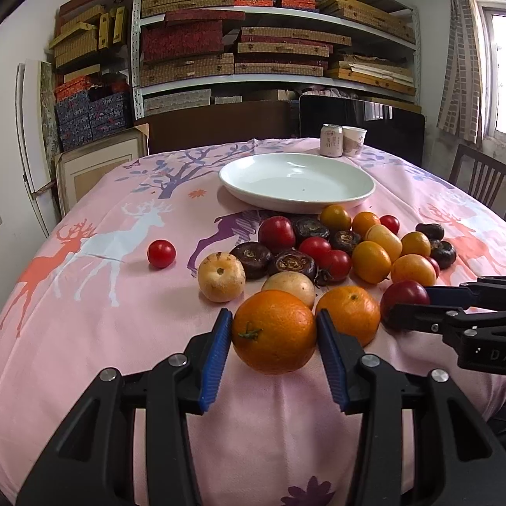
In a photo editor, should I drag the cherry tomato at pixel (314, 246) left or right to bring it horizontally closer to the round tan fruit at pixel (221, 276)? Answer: left
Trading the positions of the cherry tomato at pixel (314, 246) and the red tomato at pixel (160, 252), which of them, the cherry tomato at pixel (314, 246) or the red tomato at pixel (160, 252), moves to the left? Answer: the cherry tomato
